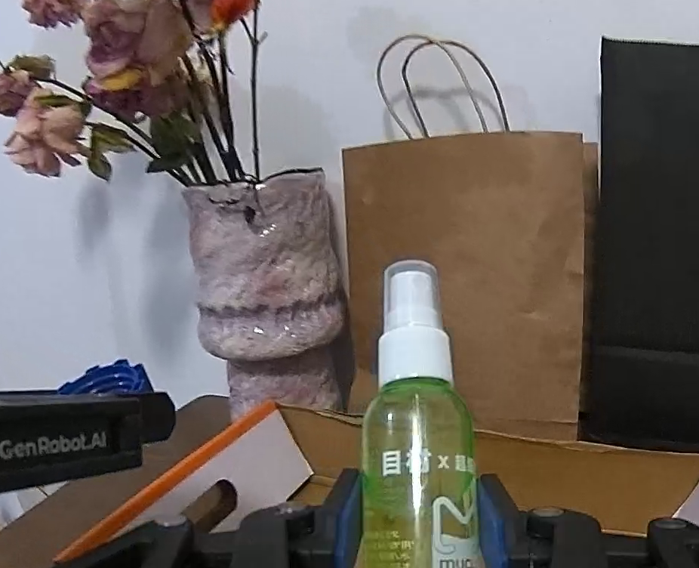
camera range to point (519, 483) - 353 millimetres
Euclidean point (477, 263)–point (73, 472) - 344 millimetres
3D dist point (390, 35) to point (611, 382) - 349 millimetres
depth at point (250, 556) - 76 millimetres
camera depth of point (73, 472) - 120 millimetres
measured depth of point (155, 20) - 343 millimetres
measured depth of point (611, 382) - 338 millimetres
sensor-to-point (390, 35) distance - 474 millimetres
